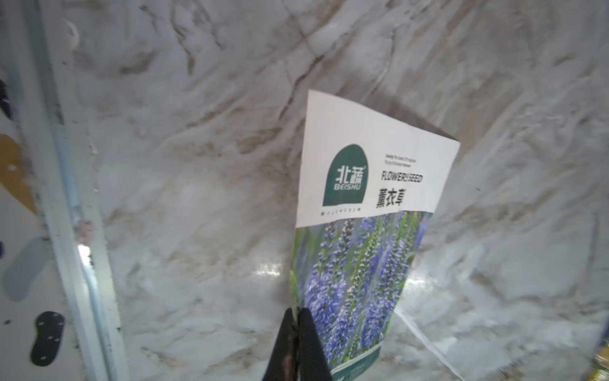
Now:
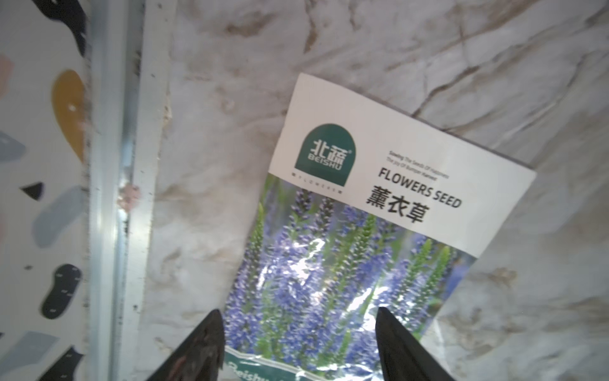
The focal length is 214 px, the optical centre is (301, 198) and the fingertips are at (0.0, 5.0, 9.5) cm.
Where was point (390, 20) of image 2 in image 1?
[246, 36]
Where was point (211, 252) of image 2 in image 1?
[165, 257]
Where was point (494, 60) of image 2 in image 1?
[333, 48]
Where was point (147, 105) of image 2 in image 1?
[75, 148]
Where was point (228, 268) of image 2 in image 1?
[184, 266]
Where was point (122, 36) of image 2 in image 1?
[36, 93]
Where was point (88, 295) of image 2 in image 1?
[76, 336]
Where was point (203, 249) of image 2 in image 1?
[158, 256]
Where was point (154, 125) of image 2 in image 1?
[85, 163]
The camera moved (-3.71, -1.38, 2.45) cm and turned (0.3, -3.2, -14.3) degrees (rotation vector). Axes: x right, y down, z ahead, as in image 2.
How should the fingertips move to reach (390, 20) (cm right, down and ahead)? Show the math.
In image 1: (246, 36)
Lens distortion: small
With the camera's turn undone = (246, 36) rotated by (-0.3, 3.2, 14.3) degrees = (300, 32)
Parallax in x = 300 - 390 = -90 px
Pixels from centre = 300 - 301 = -1 px
Depth = (focal length * move right - pixels from centre * move ahead) / parallax = (214 * (-3.71) - (-1) * 2.45) / (-90) = (-793.94 - (-2.45)) / (-90) = -791.49 / (-90) = 8.8 cm
Right of the camera ~ 3.7 cm
Down from the camera ~ -6.9 cm
From the fingertips = (right, down, depth) - fingertips = (3.7, -6.9, 8.8) - (0.0, 5.0, 9.5) = (3.7, -11.9, -0.7) cm
Would the fingertips close on that exact spot? no
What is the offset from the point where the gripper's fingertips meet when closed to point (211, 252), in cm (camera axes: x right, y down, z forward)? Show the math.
In image 1: (165, 257)
Lens distortion: small
With the camera's turn undone = (165, 257) rotated by (-0.3, 3.2, 14.3) degrees = (171, 223)
Parallax in x = 171 - 211 = -40 px
Pixels from centre = 171 - 301 = -130 px
Depth = (focal length * move right - pixels from centre * move ahead) / parallax = (214 * (-3.71) - (-130) * 2.45) / (-40) = (-793.94 - (-318.5)) / (-40) = -475.44 / (-40) = 11.9 cm
Right of the camera ~ -5.0 cm
Down from the camera ~ 2.8 cm
From the fingertips = (right, down, depth) - fingertips = (-5.0, 2.8, 11.9) - (0.0, 5.0, 9.5) = (-5.0, -2.2, 2.4) cm
Would the fingertips close on that exact spot? no
